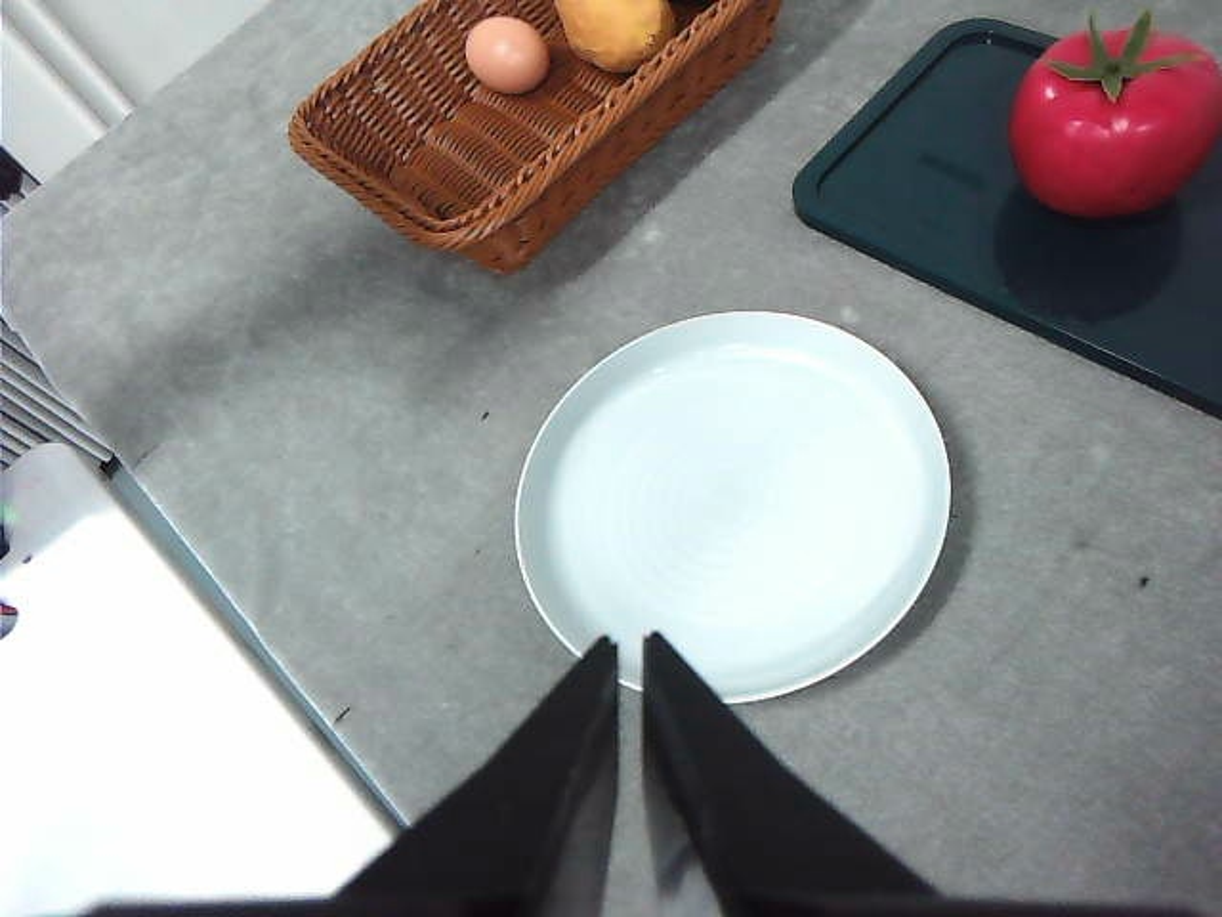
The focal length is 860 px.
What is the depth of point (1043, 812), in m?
0.293
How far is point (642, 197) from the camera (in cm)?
49.4
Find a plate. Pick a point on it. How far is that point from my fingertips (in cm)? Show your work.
Where the fingertips would meet: at (632, 662), depth ~ 12.3 cm
Plate: at (736, 486), depth ~ 38.2 cm
Ahead = object depth - fingertip depth = 38.2 - 12.3 = 25.9 cm
Right of the fingertips ~ 4.8 cm
Down from the fingertips ~ -1.6 cm
Total distance = sqrt(ahead**2 + right**2 + down**2) = sqrt(25.9**2 + 4.8**2 + (-1.6)**2) = 26.4 cm
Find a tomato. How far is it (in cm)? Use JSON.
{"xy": [1117, 109], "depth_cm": 34.9}
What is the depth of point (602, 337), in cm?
45.2
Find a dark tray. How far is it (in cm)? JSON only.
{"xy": [919, 186], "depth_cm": 43.6}
